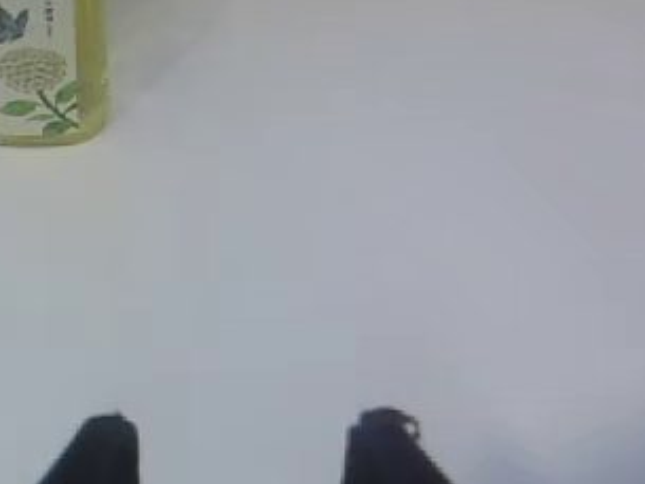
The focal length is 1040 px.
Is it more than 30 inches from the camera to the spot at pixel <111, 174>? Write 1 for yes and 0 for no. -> 0
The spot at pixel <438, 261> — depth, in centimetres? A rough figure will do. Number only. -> 44
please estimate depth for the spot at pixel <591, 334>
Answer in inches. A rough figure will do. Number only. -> 17
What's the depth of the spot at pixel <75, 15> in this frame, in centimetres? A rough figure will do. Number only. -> 40
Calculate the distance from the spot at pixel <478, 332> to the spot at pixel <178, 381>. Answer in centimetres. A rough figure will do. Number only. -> 12
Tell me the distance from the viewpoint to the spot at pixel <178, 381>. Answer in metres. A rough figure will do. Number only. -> 0.40
